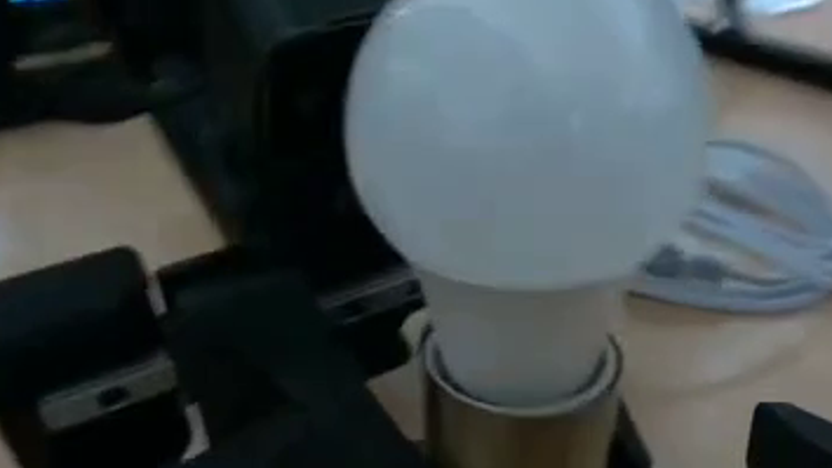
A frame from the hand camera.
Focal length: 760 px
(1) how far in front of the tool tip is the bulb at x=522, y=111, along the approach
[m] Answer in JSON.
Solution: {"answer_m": 0.01}
